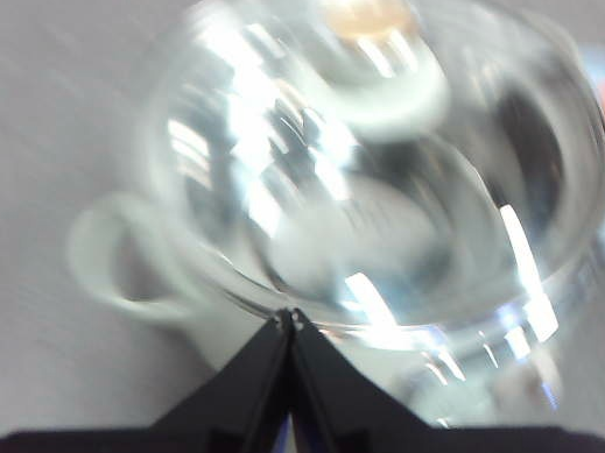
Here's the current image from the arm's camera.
[INFO] farther from lens, the spot at (46, 120) or the spot at (128, 360): the spot at (46, 120)
[INFO] range to the spot at (282, 418): 4.4 in
[INFO] the spot at (44, 179) minus the spot at (55, 417) depth: 5.5 in
